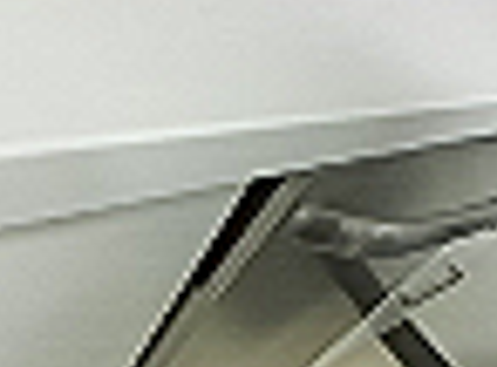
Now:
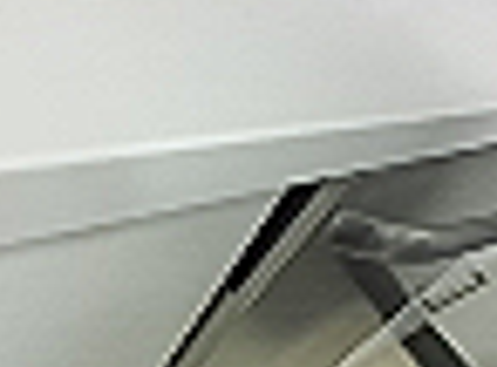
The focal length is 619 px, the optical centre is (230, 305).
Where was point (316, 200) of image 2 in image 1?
[280, 193]
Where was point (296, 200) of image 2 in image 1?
[261, 193]
